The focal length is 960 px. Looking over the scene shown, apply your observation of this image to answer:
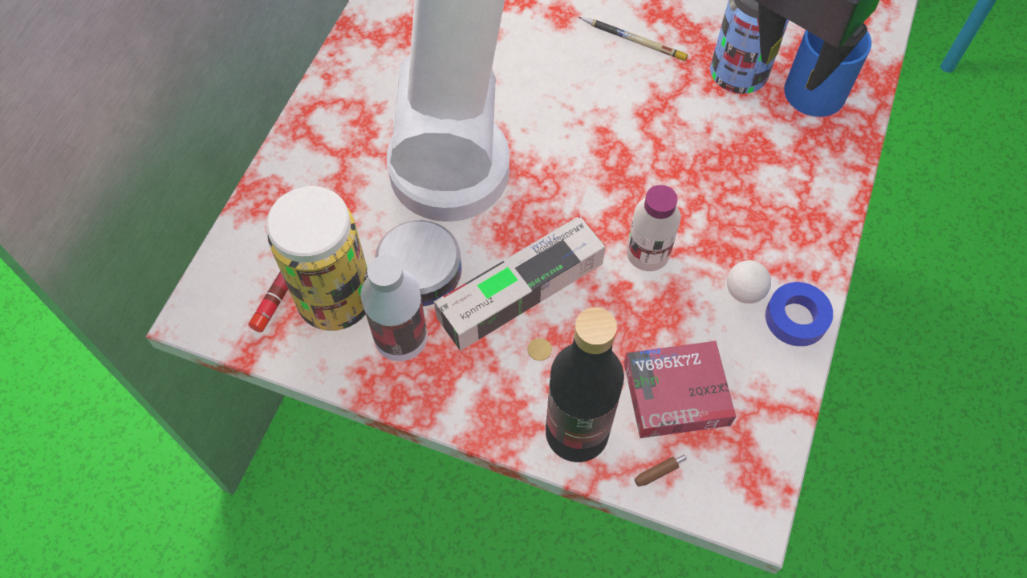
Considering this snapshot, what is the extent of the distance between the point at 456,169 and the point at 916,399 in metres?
1.020

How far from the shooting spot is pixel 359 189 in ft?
3.382

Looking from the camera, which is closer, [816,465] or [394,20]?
[394,20]

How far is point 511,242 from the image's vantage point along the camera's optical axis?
1.000 metres

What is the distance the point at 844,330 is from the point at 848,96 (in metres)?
0.662

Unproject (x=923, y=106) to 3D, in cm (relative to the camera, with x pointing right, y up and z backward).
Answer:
(80.0, 35.6, -187.8)

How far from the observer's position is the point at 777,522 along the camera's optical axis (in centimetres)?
86.6

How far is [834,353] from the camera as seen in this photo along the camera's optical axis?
163.4 centimetres

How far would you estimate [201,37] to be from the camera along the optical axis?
1024 millimetres

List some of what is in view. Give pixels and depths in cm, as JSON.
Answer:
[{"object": "box", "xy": [519, 282], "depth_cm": 93.6}]

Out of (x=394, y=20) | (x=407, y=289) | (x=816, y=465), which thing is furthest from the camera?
(x=816, y=465)

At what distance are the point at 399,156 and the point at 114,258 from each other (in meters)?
0.327

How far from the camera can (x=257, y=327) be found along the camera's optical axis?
3.081 ft

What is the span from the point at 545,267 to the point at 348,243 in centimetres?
20.3

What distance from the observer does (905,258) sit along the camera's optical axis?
5.644 ft

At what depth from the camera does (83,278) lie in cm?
95.7

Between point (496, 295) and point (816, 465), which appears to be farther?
point (816, 465)

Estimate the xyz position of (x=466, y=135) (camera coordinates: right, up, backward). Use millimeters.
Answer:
(-44, 143, -899)
